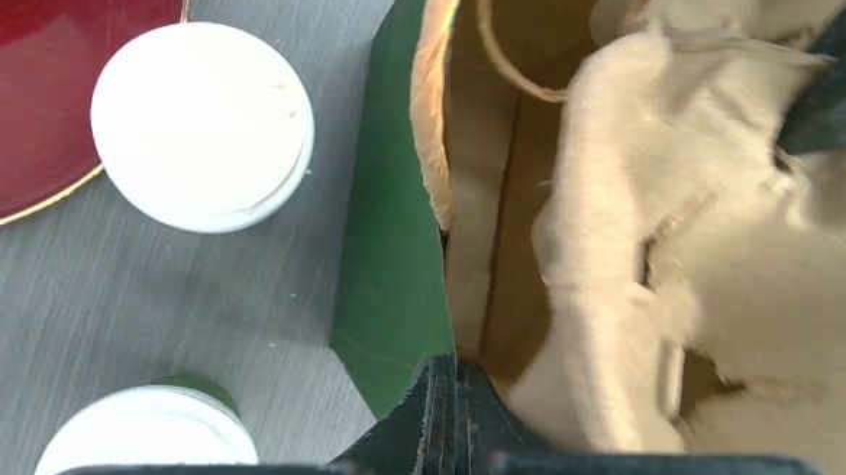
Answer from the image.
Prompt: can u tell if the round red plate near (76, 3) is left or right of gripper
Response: Looks like left.

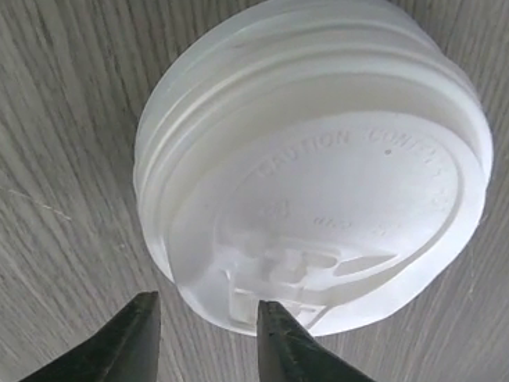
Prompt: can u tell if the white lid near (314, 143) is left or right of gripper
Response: Looks like right.

